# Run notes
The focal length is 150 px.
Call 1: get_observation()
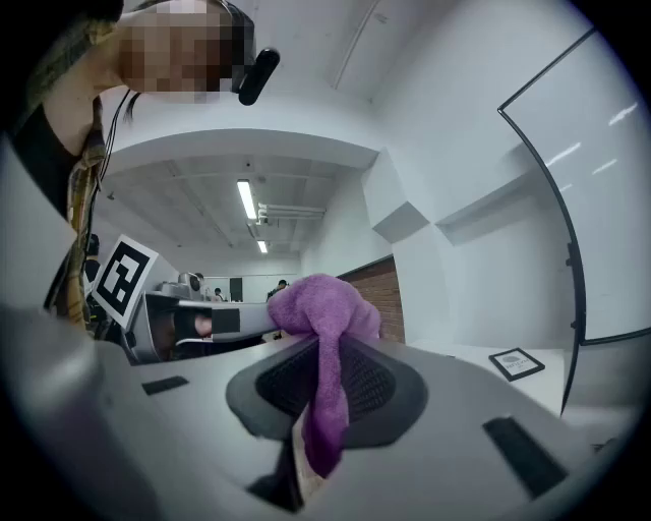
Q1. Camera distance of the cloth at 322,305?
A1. ~101 millimetres

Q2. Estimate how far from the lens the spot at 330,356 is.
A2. ~96 millimetres

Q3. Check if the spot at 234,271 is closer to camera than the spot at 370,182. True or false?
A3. false

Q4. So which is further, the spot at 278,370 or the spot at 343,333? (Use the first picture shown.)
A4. the spot at 343,333

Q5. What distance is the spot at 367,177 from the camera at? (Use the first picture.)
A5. ~1195 millimetres

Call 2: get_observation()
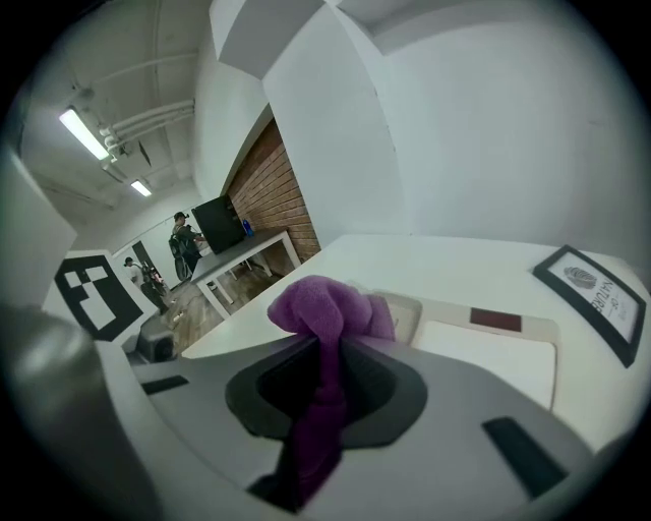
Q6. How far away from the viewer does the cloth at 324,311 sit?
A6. ~98 millimetres

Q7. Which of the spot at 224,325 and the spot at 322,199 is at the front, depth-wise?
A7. the spot at 224,325

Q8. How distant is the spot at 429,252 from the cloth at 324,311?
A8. ~284 millimetres

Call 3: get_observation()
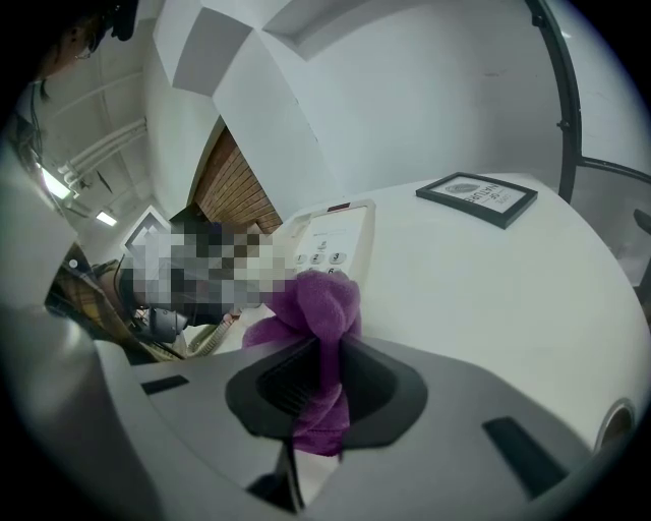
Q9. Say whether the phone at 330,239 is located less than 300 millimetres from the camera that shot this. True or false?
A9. true

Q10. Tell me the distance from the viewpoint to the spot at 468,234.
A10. ~169 millimetres

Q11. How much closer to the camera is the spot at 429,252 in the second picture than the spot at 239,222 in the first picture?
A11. 3614 millimetres

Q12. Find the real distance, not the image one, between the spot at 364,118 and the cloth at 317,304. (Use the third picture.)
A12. ~581 millimetres

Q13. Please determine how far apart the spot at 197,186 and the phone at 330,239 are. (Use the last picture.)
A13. ~2168 millimetres

